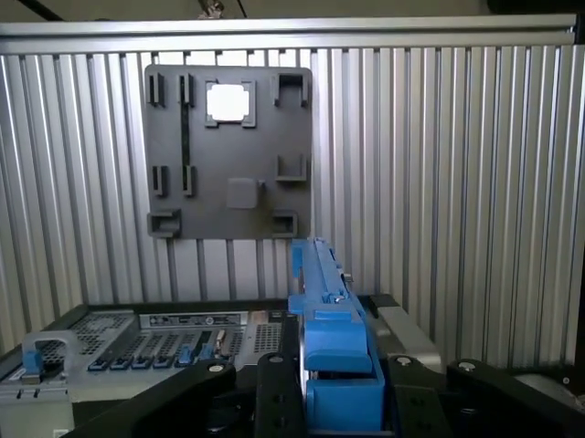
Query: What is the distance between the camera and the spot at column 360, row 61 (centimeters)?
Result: 46.6
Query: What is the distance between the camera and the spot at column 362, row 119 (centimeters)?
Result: 47.2
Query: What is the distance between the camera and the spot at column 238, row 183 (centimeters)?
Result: 33.4
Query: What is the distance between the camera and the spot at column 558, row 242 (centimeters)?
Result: 50.2
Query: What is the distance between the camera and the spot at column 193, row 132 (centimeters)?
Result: 45.2
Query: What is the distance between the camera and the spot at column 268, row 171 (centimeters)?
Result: 46.2
